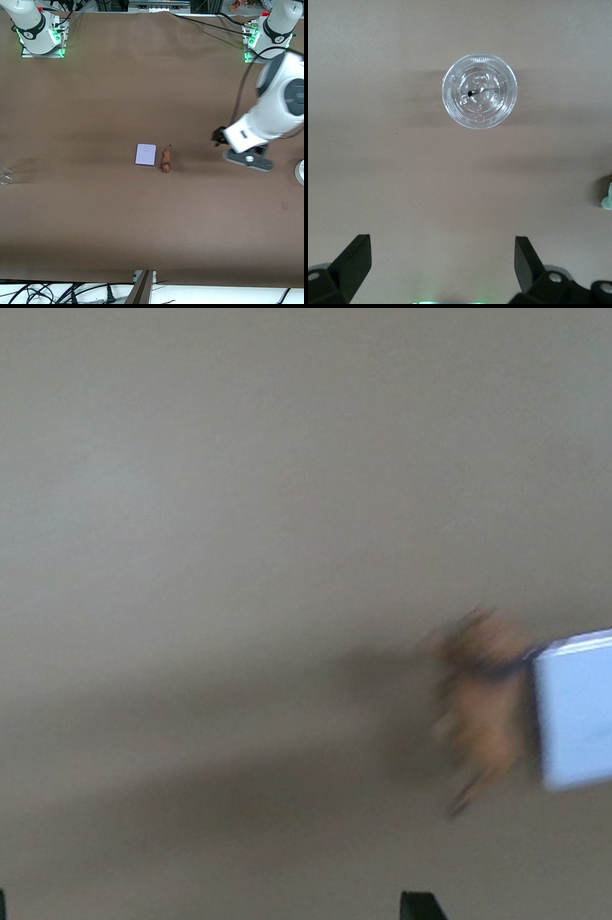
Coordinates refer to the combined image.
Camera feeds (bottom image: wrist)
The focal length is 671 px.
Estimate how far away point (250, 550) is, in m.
0.379
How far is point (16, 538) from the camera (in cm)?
36.2
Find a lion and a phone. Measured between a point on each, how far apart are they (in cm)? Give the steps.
Lion: pixel (480, 708), depth ~ 37.7 cm
Phone: pixel (599, 708), depth ~ 40.7 cm
Gap in the image plane ~ 8.4 cm
Depth gap = 40.7 - 37.7 = 3.0 cm
Distance = sqrt(gap in the image plane**2 + depth gap**2) = sqrt(8.4**2 + 3.0**2) = 8.9 cm
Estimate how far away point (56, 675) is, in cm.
37.2
